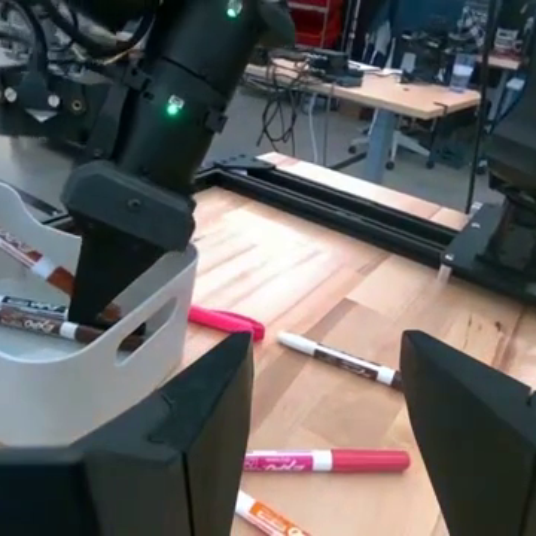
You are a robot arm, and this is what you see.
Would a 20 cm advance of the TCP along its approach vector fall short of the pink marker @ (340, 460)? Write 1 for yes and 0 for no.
0
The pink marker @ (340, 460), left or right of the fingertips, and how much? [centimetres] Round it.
2 cm right.
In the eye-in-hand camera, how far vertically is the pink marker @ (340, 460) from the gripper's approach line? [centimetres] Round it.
14 cm down.
